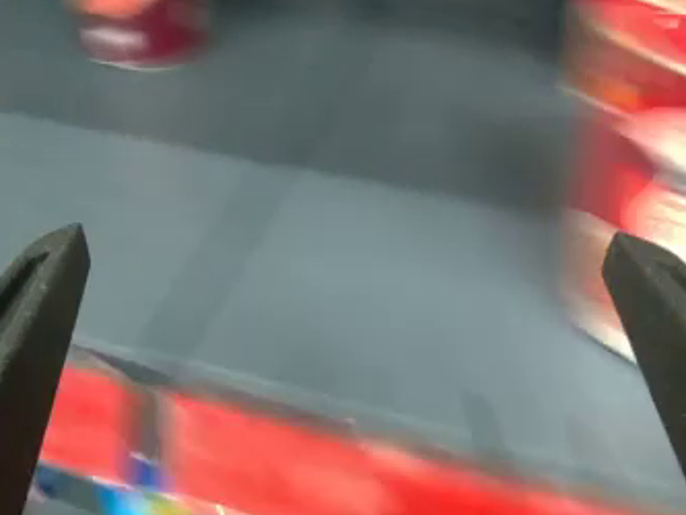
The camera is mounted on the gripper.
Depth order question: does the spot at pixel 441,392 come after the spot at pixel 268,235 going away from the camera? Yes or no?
no
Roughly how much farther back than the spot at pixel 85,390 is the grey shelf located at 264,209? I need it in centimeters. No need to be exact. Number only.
6
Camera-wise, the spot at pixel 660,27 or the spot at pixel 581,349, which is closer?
spot at pixel 660,27
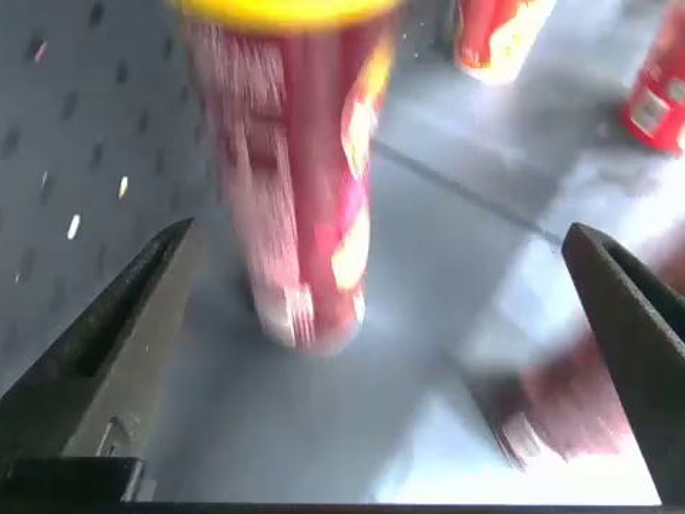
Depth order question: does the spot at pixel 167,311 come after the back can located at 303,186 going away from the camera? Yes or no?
no
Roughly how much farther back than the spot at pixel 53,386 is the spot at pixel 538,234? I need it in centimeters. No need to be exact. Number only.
26
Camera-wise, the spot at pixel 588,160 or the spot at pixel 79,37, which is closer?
spot at pixel 79,37
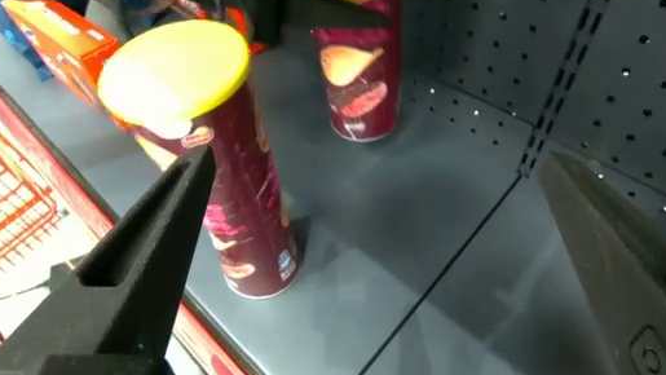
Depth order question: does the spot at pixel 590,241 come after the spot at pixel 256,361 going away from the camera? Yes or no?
no
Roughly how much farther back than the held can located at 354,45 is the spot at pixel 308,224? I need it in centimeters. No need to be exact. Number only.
9
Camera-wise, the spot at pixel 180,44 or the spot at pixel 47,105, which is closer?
spot at pixel 180,44
